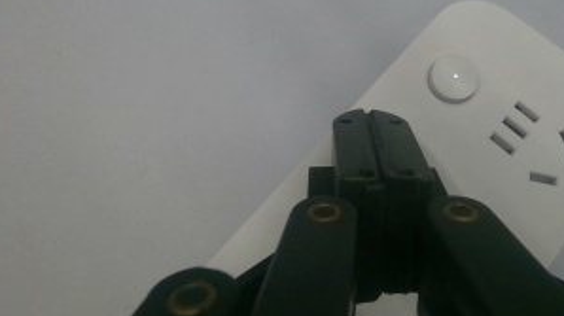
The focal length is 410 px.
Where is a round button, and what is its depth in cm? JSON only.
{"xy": [453, 80], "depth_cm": 11.9}
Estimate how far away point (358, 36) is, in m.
0.160
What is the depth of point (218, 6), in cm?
16.1
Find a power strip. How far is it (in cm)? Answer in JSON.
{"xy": [517, 120], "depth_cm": 11.8}
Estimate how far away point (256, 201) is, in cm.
13.9
